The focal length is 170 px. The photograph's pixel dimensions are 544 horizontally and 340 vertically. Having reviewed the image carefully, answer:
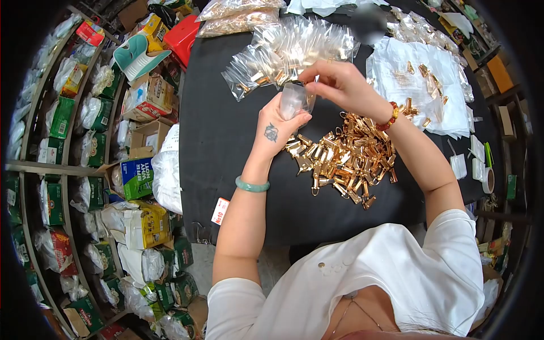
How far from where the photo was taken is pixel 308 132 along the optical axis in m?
0.333

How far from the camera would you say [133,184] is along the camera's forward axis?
731mm

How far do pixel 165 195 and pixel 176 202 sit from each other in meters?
0.034

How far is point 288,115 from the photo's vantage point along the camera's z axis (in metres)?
0.268

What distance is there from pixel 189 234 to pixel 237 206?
0.169m

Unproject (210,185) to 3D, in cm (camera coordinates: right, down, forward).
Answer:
(-12.7, 1.5, 34.7)

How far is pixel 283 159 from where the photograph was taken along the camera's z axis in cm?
33.6

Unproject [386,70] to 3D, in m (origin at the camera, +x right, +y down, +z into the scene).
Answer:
(0.276, -0.259, 0.290)

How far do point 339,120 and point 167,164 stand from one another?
1.364 feet

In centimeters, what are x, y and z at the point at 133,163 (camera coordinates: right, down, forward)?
(-74.1, -7.5, 71.9)

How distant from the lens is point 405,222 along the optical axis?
299 mm

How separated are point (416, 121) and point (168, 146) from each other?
63.6 cm

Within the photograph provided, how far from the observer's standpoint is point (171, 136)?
0.417 m

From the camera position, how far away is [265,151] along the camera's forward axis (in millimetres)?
278

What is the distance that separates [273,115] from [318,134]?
113mm

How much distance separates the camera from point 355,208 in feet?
1.031

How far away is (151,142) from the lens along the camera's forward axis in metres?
1.113

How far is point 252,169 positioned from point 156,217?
0.817 meters
